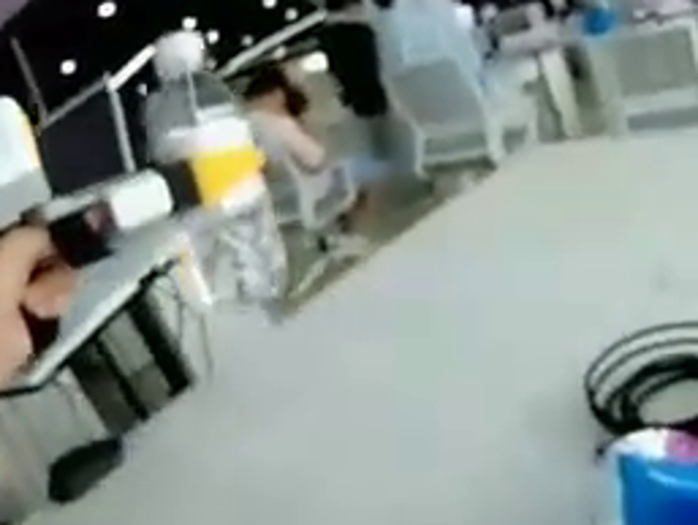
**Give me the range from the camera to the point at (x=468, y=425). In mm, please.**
398 mm

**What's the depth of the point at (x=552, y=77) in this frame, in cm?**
347.2 cm

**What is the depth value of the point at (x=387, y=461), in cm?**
39.5 cm

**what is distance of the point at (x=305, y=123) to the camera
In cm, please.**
283.5 cm

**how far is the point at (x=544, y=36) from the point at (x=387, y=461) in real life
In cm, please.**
338.7 cm

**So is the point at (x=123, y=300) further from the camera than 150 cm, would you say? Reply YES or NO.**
NO

